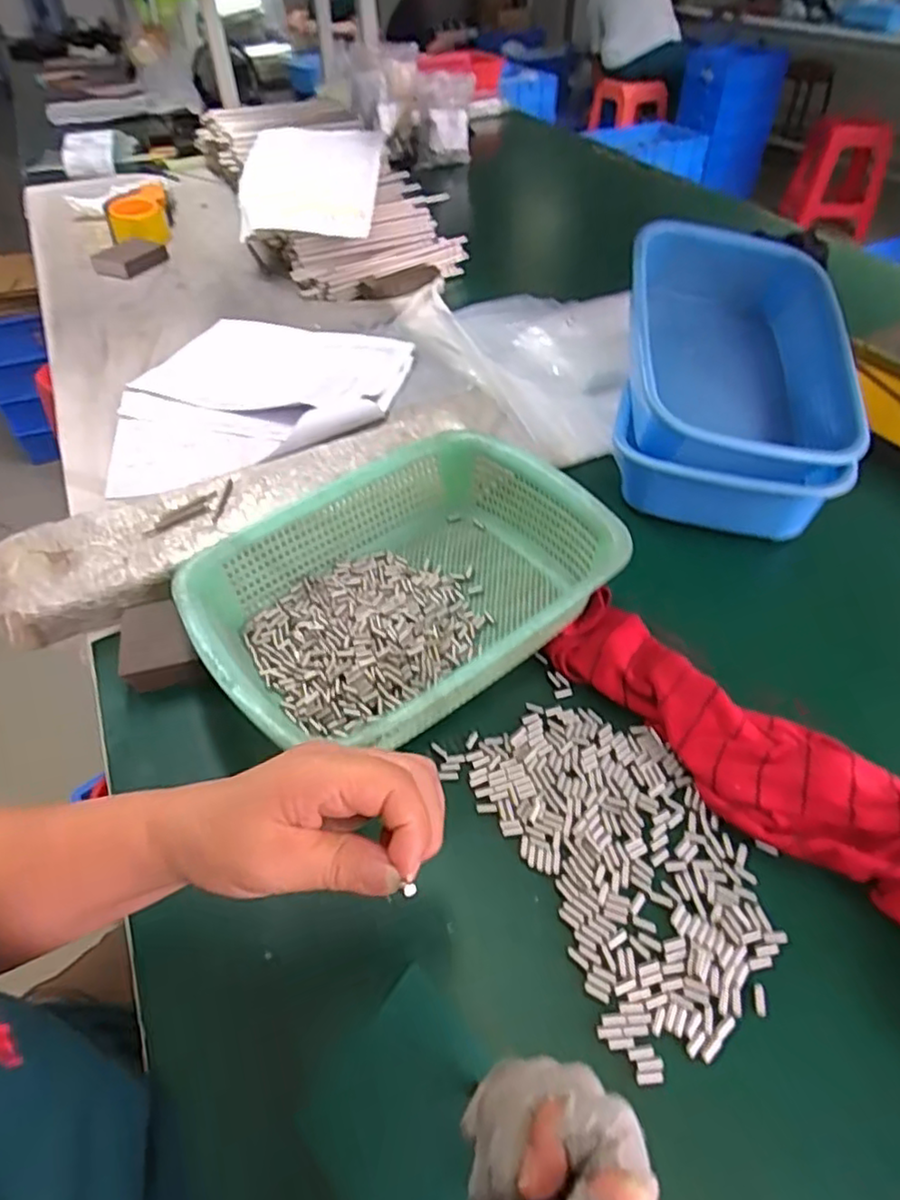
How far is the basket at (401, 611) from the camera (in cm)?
49.6
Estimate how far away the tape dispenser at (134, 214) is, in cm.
111.0
